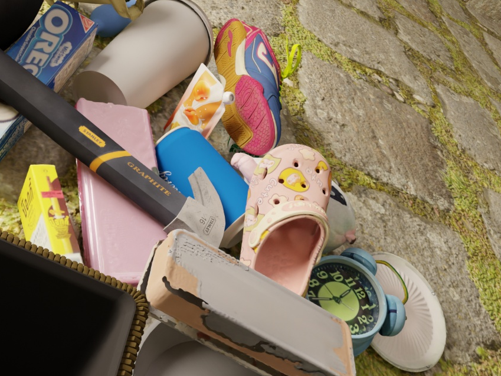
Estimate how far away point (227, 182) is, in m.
0.617
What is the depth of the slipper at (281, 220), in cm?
57.1
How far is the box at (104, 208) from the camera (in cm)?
59.0
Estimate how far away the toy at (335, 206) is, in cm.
69.0
